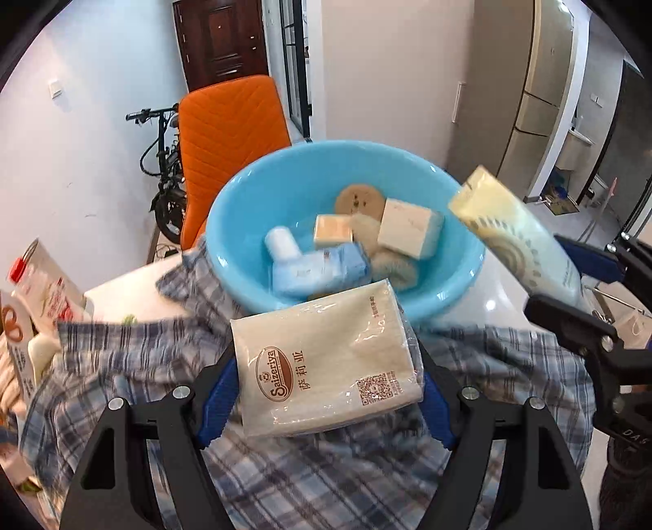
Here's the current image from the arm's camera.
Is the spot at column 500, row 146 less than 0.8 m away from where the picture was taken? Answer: no
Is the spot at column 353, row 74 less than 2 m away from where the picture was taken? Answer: yes
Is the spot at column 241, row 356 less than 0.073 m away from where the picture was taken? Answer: no
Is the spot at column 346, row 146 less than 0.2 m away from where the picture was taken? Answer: no
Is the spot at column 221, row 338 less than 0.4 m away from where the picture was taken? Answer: yes
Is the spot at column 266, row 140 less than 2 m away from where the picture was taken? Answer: yes
